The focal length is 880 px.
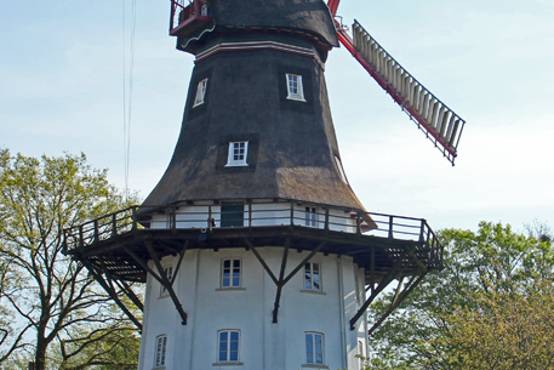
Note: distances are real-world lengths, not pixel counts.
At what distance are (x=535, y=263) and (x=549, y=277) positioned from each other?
83 centimetres

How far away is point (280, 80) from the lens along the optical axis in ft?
98.2

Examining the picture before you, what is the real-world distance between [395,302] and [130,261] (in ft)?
29.0

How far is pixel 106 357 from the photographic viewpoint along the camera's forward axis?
3577 cm

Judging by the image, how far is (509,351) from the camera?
945 inches

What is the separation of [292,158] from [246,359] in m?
6.67

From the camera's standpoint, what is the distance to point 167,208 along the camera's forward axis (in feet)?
90.2

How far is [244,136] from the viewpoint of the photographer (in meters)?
28.7

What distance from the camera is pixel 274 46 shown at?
30185mm

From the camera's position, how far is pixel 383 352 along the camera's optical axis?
35864 millimetres

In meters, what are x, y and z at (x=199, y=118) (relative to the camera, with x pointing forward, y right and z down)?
(30.13, -2.66, -2.29)

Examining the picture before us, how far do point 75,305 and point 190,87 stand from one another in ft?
31.5

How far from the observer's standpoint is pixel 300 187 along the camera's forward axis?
27.5 m

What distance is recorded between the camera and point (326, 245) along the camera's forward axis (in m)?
27.3

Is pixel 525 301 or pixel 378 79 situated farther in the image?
pixel 378 79

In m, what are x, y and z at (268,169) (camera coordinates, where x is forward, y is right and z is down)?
(27.72, -0.27, -0.50)

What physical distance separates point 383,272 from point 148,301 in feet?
26.5

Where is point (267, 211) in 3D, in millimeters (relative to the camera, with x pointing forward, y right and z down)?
(26467, -291, 794)

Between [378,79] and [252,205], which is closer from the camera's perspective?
[252,205]

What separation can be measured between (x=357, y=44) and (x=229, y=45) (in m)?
6.40

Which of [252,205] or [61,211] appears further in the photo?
[61,211]
